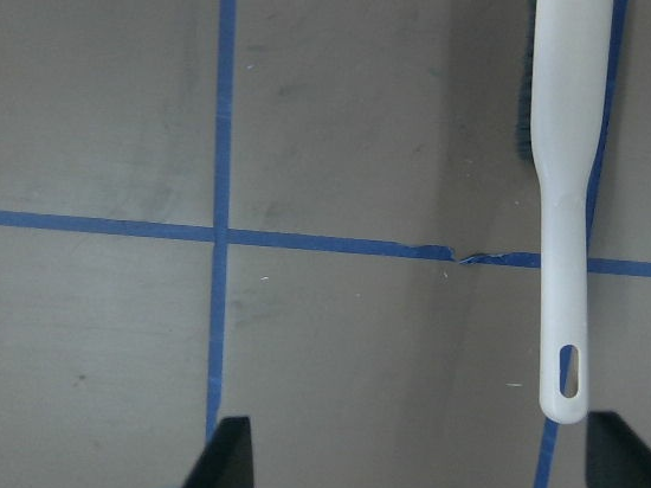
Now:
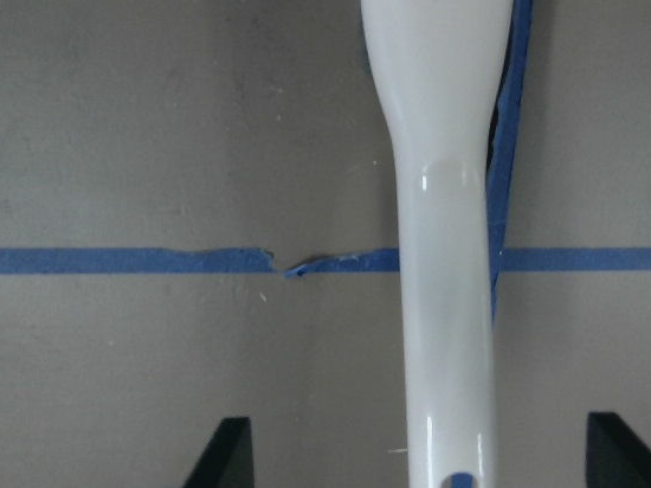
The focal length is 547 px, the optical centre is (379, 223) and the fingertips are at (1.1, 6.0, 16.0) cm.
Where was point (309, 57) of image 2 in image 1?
[487, 145]
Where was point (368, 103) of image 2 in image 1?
[516, 171]
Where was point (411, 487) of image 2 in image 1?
[543, 356]
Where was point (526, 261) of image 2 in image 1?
[600, 266]
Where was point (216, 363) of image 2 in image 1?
[413, 314]
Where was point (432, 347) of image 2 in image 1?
[559, 283]
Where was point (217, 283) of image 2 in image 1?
[421, 265]
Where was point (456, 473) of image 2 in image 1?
[567, 344]
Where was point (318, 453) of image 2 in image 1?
[465, 381]
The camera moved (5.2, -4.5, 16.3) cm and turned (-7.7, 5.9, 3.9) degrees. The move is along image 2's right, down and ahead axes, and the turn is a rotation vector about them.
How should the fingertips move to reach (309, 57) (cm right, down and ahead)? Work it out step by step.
Match in image 1: (487, 145)
Lens distortion: small
Without the rotation = (487, 145) rotated by (7.7, -5.9, -3.9) degrees = (424, 64)
Parallax in x = 424 - 309 = 115 px
Pixels from centre = 424 - 379 = 45 px
Depth = (focal length * move right - pixels from centre * move ahead) / parallax = (547 * 5.2 - 45 * 16.3) / 115 = (2844.4 - 733.5) / 115 = 2110.9 / 115 = 18.4 cm
Right of the camera = (x - centre x) * depth / focal length = (309 - 379) * 18.4 / 547 = -2.4 cm
Down from the camera = (y - centre y) * depth / focal length = (57 - 223) * 18.4 / 547 = -5.6 cm
From the fingertips = (right, down, depth) - fingertips = (-2.4, -5.6, 18.4) - (1.1, 6.0, 16.0) = (-3.5, -11.6, 2.4) cm
Is that point where the fingertips would close? no
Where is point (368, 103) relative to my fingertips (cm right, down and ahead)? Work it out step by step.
Match in image 1: (516, 171)
Lens distortion: small
Without the rotation = (516, 171) rotated by (7.7, -5.9, -3.9) degrees = (453, 90)
Parallax in x = 453 - 368 = 85 px
Pixels from centre = 453 - 379 = 74 px
Depth = (focal length * move right - pixels from centre * move ahead) / parallax = (547 * 5.2 - 74 * 16.3) / 85 = (2844.4 - 1206.2) / 85 = 1638.2 / 85 = 19.3 cm
Right of the camera = (x - centre x) * depth / focal length = (368 - 379) * 19.3 / 547 = -0.4 cm
Down from the camera = (y - centre y) * depth / focal length = (103 - 223) * 19.3 / 547 = -4.2 cm
From the fingertips = (right, down, depth) - fingertips = (-0.4, -4.2, 19.3) - (1.1, 6.0, 16.0) = (-1.5, -10.2, 3.3) cm
Is that point where the fingertips would close? no
